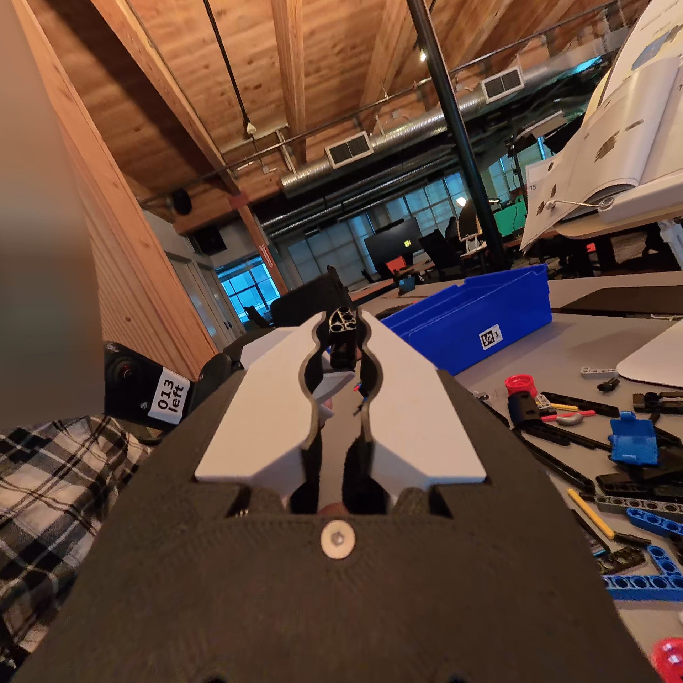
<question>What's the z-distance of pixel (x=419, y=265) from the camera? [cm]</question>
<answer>498.8</answer>
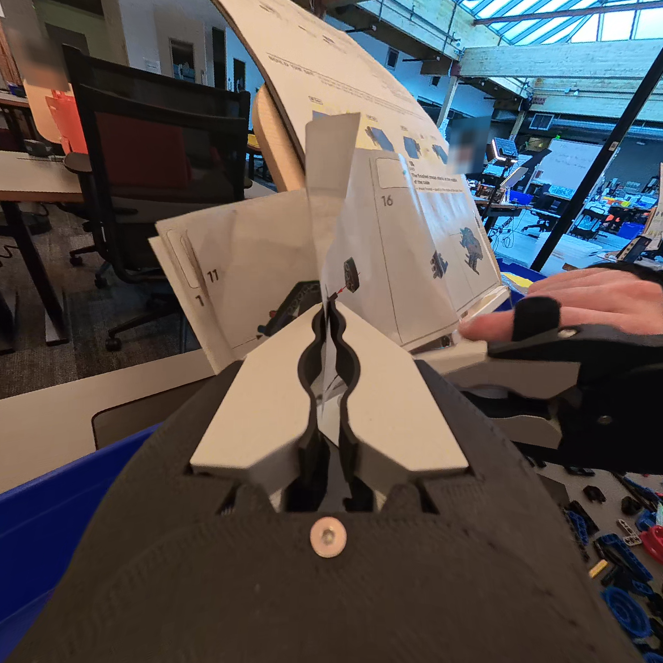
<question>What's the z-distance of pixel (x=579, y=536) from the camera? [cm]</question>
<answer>29.5</answer>
